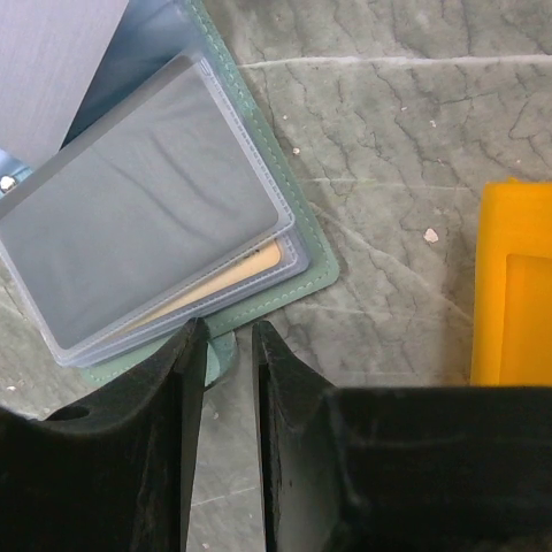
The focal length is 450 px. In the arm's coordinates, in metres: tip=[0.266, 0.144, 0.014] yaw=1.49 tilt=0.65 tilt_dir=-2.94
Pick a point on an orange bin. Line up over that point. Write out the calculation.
Orange bin: pixel (539, 286)
Spot straight below the gripper: (238, 320)
Gap right in the picture ≈ 0.075 m
Gap up in the picture ≈ 0.027 m
Picture right, in the arm's axes = (cos(yaw), sin(yaw)) = (cos(1.49), sin(1.49)) = (0.081, 0.997)
Picture up, in the arm's axes = (-sin(yaw), cos(yaw)) = (-0.997, 0.081)
Move = gap right · picture right + gap up · picture up = 0.075 · (0.081, 0.997) + 0.027 · (-0.997, 0.081) = (-0.021, 0.077) m
Goal = tip + move = (0.266, 0.144) + (-0.021, 0.077) = (0.245, 0.221) m
Length of the move = √((-0.021)² + 0.077²) = 0.080 m
Lined up before moving (within 0.02 m)? 0.080 ≥ 0.02, so no
